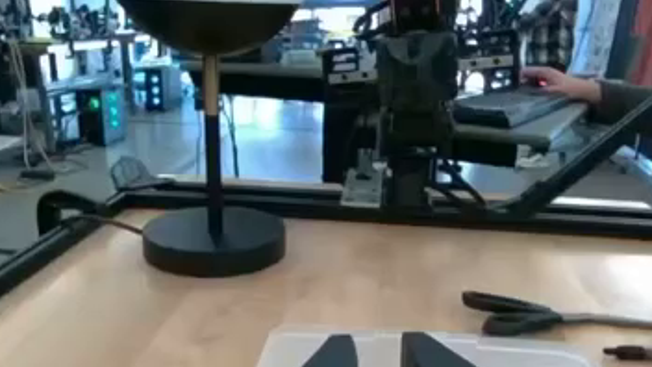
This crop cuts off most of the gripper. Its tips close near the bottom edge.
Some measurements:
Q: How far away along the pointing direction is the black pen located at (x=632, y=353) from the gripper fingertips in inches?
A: 12.7
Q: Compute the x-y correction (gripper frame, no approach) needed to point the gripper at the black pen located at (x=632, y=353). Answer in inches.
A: 9.4 to the right; 7.3 down
